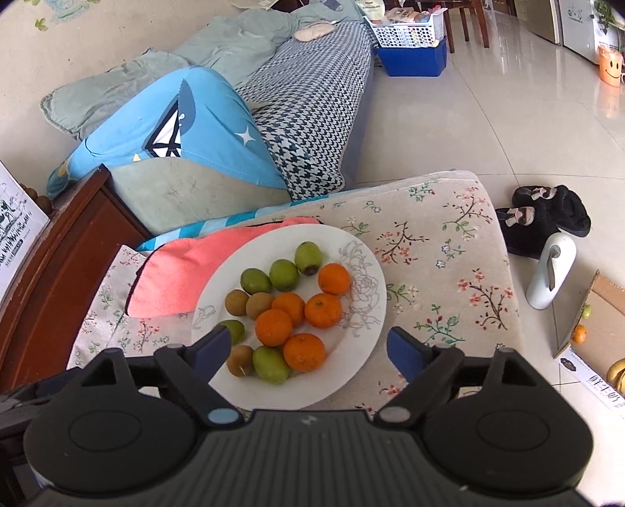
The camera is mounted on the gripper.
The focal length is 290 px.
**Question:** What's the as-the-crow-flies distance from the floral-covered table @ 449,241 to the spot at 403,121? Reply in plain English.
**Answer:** It's about 100.5 cm.

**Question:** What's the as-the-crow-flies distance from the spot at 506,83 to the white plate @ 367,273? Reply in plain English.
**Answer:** It's about 155.7 cm.

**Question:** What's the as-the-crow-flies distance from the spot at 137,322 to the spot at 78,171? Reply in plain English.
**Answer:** It's about 36.5 cm.

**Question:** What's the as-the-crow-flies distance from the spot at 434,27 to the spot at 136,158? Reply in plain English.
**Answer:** It's about 150.8 cm.

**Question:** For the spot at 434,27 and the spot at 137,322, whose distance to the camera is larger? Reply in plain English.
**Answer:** I think the spot at 434,27.

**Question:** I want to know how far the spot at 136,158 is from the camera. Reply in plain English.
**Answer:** Looks like 39.0 cm.

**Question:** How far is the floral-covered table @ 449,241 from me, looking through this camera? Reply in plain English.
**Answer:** The floral-covered table @ 449,241 sits about 27.0 cm away.

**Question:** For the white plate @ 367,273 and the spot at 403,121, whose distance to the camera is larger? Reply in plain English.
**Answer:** That would be the spot at 403,121.

